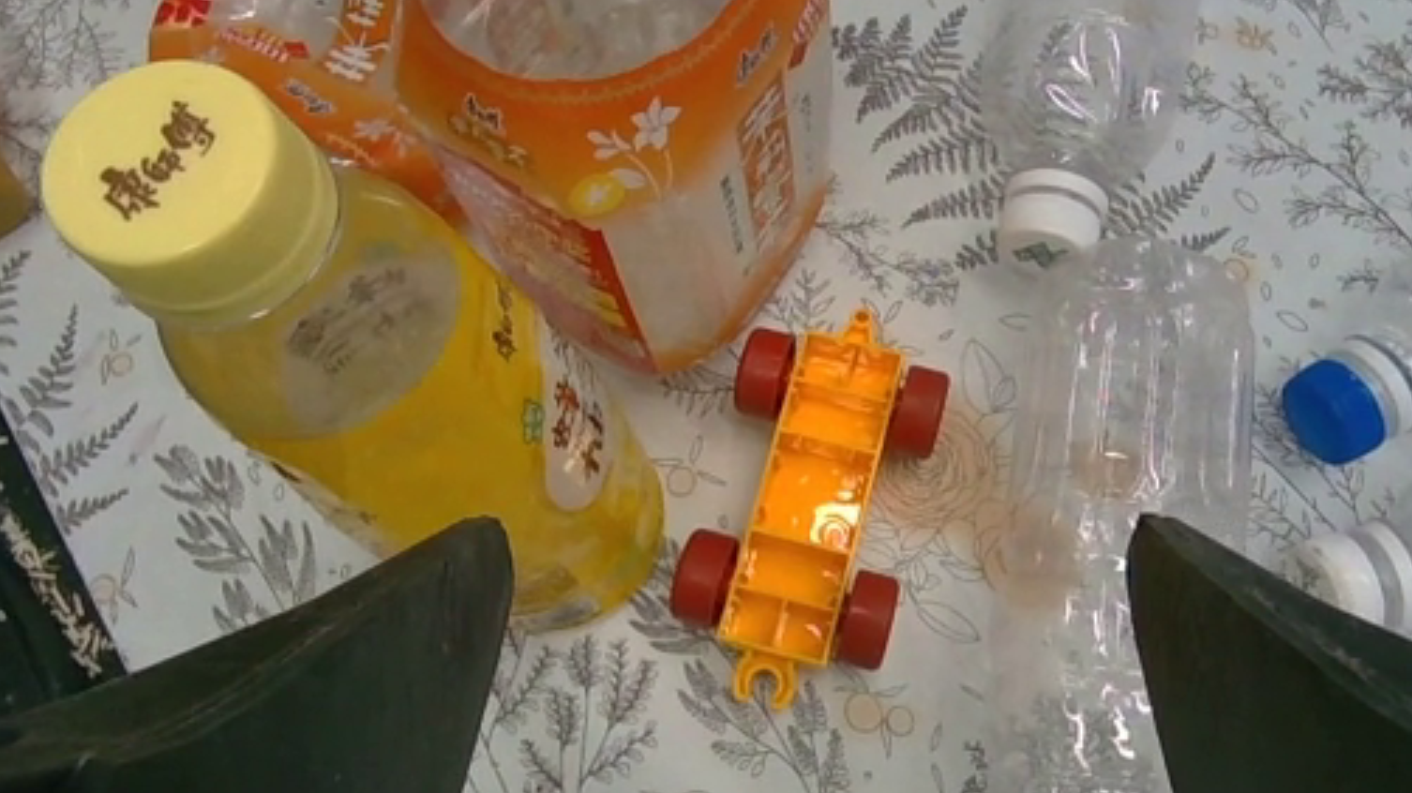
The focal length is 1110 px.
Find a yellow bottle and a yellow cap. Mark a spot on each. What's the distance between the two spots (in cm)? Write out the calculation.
Yellow bottle: pixel (336, 324), depth ≈ 15.4 cm
Yellow cap: pixel (181, 184), depth ≈ 13.2 cm
Offset across the image ≈ 1.8 cm
Depth offset = 15.4 - 13.2 = 2.2 cm
Distance = √(offset across the image² + depth offset²) = √(1.8² + 2.2²) = 2.8 cm
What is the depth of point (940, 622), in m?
0.332
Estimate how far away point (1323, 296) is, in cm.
36.6
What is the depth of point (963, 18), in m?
0.398
